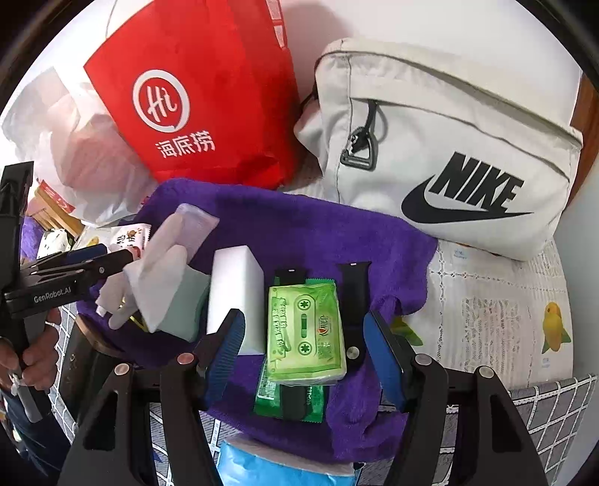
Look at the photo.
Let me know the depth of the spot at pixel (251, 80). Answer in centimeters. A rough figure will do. The camera is 16 centimeters from the spot at pixel (251, 80).
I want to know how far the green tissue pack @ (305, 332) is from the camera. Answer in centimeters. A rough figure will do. Estimated at 16 centimeters.
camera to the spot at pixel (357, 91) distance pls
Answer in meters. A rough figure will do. Close to 0.16 meters.
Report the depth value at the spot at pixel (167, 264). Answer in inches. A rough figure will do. 6 inches.
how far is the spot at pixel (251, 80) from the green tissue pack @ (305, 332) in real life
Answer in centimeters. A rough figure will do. About 21 centimeters, straight-line.
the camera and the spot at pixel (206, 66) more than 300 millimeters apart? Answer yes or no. no
